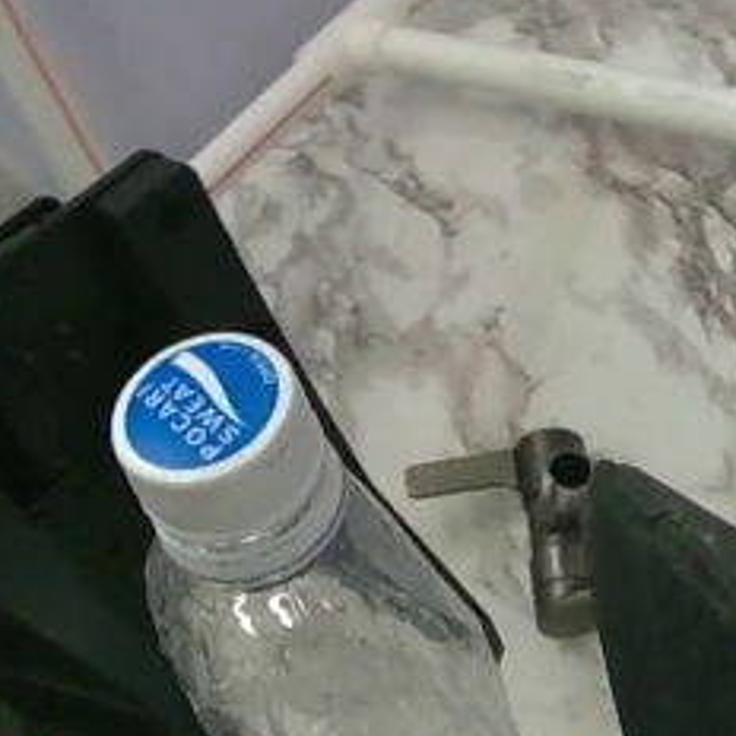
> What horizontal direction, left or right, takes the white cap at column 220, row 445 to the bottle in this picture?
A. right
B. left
A
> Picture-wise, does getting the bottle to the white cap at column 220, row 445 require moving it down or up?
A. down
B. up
B
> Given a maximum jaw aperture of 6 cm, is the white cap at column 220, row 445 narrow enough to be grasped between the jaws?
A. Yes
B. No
A
